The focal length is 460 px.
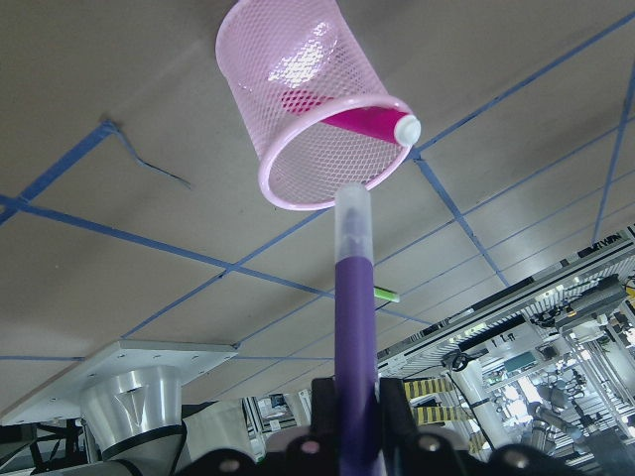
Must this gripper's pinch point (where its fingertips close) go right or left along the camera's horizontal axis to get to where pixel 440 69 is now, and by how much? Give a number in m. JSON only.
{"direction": "right", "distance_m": 0.083}

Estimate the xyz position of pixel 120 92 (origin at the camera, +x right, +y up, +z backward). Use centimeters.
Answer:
(-11.9, 8.8, -27.5)

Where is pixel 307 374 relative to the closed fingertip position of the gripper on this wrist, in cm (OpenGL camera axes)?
(-5.0, -32.6, -115.0)

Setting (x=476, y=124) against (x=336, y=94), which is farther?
(x=476, y=124)

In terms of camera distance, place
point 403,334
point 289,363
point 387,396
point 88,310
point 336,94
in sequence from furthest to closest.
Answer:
point 403,334 > point 289,363 > point 88,310 > point 336,94 > point 387,396

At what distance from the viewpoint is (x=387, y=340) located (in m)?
1.32

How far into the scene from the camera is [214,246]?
0.48 m

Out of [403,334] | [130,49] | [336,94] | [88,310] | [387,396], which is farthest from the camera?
[403,334]

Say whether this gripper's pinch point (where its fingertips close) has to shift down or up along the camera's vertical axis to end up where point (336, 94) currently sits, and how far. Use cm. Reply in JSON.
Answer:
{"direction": "up", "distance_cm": 12.6}

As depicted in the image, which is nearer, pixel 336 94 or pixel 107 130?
pixel 336 94

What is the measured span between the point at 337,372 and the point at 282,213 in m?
0.33

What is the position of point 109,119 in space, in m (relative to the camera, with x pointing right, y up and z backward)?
(-0.132, 0.076, -0.289)

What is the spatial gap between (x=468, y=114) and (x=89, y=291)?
1.344 feet

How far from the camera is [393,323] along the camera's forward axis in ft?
3.76

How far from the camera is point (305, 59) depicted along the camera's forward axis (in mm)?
235

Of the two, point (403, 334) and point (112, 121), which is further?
point (403, 334)

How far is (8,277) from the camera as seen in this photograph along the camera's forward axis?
0.39 metres

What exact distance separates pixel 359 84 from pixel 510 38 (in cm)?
21.2

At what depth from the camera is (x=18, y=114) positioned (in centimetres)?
26.1

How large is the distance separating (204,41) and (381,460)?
244 mm

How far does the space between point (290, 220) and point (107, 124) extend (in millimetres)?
230

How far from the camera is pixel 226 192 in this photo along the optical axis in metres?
0.40

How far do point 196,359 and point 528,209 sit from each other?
23.49 inches

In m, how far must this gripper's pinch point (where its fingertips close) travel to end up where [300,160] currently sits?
0.16

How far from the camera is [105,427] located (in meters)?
0.65

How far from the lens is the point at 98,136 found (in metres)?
0.30

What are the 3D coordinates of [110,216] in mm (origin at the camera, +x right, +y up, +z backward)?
(-169, 19, -371)
